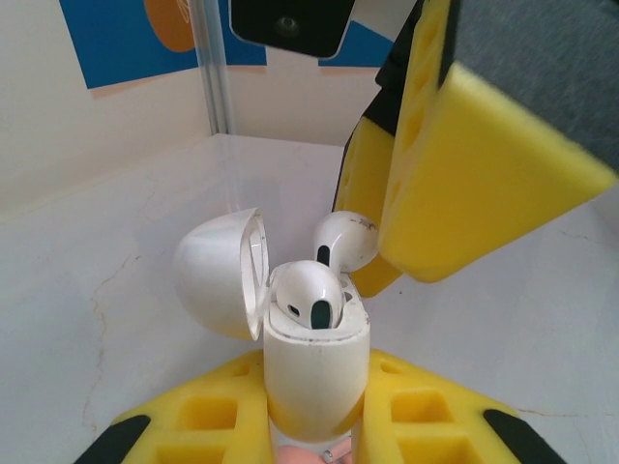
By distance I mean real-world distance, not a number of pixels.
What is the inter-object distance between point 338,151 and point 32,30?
1.519 ft

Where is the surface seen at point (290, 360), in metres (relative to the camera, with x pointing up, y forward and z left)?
(-0.023, 0.066, 0.003)

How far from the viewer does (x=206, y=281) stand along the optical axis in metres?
0.070

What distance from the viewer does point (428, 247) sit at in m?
0.077

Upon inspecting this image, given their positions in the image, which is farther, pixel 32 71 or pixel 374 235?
pixel 32 71

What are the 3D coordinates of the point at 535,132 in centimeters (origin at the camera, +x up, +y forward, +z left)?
(1.7, 6.4, -3.8)

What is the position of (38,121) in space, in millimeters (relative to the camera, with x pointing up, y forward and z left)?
(151, 523, 378)

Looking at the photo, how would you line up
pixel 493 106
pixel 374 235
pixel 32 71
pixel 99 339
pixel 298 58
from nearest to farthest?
pixel 493 106 → pixel 374 235 → pixel 99 339 → pixel 32 71 → pixel 298 58

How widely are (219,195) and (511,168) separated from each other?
48.0 cm

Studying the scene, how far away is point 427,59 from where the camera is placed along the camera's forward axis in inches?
3.10

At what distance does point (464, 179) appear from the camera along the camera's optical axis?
0.227 feet

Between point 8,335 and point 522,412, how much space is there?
1.229 ft

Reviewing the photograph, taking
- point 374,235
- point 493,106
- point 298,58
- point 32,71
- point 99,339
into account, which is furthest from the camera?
point 298,58

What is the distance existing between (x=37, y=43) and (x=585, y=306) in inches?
27.27

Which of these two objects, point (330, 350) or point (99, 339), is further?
point (99, 339)

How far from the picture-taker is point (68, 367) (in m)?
0.268

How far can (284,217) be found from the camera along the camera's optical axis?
455 millimetres

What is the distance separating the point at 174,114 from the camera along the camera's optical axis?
2.412 feet

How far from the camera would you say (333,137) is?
0.743 m

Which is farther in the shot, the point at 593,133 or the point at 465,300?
the point at 465,300

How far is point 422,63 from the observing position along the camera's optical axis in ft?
0.269

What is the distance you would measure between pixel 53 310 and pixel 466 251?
0.358 m

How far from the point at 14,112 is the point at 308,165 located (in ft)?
1.326
